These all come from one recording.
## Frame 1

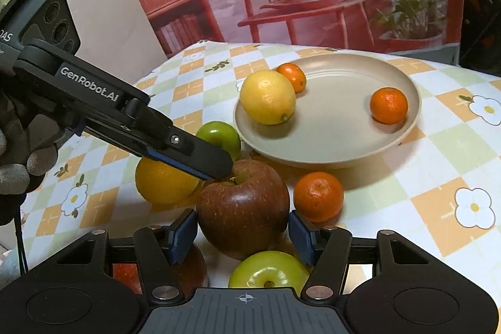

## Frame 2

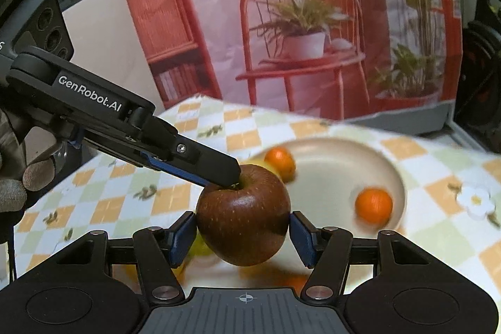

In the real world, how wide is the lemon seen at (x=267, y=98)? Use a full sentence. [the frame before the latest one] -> The lemon seen at (x=267, y=98) is approximately 2.2 in in width.
